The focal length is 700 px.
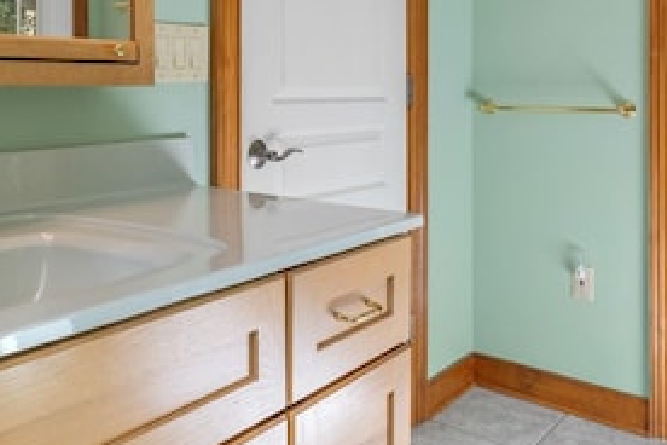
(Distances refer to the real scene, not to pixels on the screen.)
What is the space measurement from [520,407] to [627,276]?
564mm

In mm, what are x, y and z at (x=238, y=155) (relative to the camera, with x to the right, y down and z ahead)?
(-214, -151, 1514)

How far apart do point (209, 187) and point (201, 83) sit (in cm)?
22

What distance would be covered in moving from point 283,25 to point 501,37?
1024 millimetres

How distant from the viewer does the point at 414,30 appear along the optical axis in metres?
2.09

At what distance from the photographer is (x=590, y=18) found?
2.20m

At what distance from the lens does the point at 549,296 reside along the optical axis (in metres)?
2.45

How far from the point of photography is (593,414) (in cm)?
242

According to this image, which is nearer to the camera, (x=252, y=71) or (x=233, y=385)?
(x=233, y=385)

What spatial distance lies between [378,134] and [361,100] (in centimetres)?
14

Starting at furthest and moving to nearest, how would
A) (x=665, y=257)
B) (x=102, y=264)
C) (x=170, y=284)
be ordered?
(x=665, y=257)
(x=102, y=264)
(x=170, y=284)

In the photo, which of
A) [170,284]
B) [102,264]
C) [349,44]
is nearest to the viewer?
[170,284]

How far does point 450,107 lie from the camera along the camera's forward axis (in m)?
2.35

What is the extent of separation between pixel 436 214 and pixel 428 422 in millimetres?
649

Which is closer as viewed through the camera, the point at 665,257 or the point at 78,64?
the point at 78,64

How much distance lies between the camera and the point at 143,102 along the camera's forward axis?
4.29 ft

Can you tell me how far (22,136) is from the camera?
1.13 metres

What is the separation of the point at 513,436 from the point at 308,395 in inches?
59.9

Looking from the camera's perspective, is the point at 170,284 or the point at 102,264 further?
the point at 102,264

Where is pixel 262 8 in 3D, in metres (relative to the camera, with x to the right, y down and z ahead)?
(-0.17, -0.50, 1.56)

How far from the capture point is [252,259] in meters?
0.82

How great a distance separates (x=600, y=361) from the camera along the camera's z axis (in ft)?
7.84

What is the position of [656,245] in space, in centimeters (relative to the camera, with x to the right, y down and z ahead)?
(94, 5, 220)
